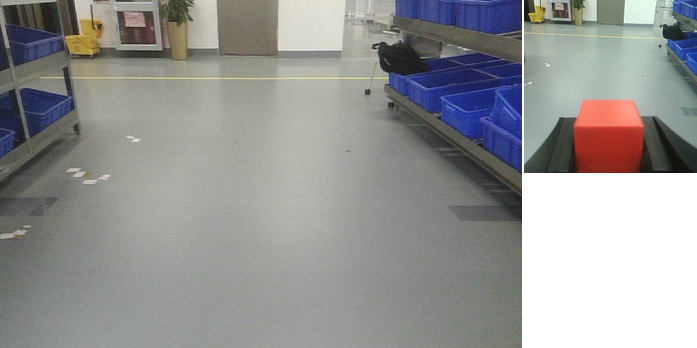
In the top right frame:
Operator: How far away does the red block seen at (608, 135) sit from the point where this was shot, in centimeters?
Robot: 8.6 cm.
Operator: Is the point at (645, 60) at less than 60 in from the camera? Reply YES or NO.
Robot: NO.
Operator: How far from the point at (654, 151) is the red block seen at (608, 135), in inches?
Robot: 0.9 in.
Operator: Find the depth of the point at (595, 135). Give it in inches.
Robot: 3.4 in.
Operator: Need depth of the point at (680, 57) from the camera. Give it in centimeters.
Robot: 237.2 cm.
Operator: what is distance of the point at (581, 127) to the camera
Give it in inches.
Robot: 3.3 in.
